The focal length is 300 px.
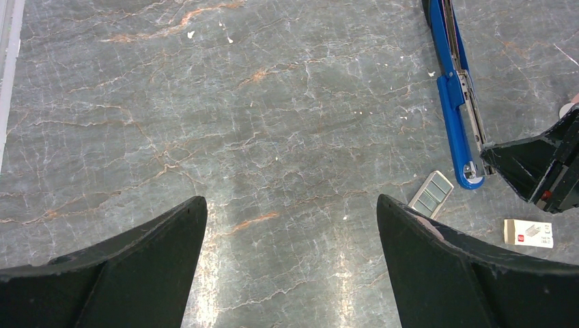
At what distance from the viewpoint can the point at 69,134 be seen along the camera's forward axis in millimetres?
320

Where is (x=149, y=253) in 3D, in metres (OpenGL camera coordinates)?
(-0.044, -0.027, -0.089)

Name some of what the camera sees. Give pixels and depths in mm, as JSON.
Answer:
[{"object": "stapler", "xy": [454, 123], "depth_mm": 376}]

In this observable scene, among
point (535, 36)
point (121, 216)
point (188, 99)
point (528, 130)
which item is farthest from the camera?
point (535, 36)

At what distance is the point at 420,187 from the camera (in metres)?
0.37

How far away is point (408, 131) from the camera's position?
0.38 metres

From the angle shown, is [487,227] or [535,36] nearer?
[487,227]

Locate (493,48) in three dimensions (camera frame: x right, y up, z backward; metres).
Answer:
(0.284, 0.166, -0.415)

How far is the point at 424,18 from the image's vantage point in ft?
1.33

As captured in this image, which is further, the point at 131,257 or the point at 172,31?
the point at 172,31

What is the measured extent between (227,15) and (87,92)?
186 mm

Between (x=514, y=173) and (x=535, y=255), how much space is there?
0.16 m

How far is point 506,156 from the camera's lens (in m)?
0.30

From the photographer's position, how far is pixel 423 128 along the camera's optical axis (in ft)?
1.25

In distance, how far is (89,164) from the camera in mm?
318

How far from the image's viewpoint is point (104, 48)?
33.9 cm

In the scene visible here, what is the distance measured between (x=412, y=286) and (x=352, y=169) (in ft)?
0.85

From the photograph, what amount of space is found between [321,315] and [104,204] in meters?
0.27
